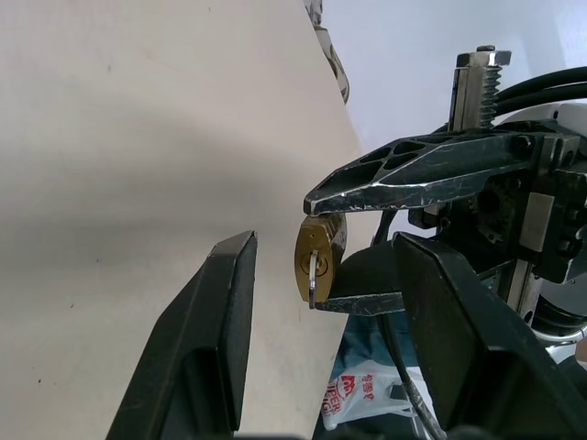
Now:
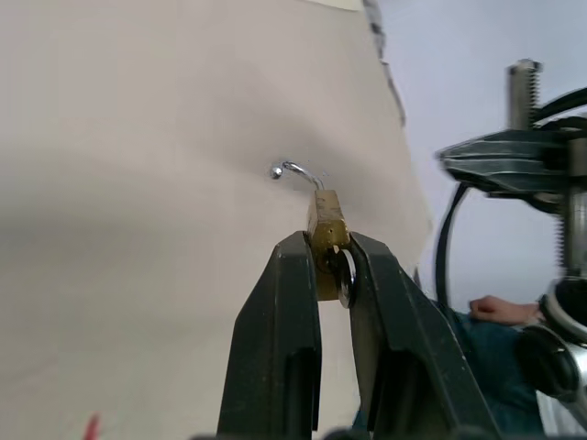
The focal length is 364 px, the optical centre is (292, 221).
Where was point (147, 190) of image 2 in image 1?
out of view
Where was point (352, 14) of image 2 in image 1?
out of view
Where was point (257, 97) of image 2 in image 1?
[148, 81]
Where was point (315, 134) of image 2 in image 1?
[233, 116]
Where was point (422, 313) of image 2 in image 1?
on the gripper
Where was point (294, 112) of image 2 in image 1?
[202, 93]
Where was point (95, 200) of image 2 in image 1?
out of view
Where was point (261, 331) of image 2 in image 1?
on the gripper
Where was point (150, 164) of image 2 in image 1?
out of view
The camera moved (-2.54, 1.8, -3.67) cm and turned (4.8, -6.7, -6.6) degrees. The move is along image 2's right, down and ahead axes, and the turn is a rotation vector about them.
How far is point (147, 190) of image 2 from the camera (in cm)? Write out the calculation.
Match in image 1: out of view, so can't triangulate
Depth ≈ 17.7 cm
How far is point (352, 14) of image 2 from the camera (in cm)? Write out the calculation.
Match in image 1: out of view, so can't triangulate
Depth ≈ 46.6 cm
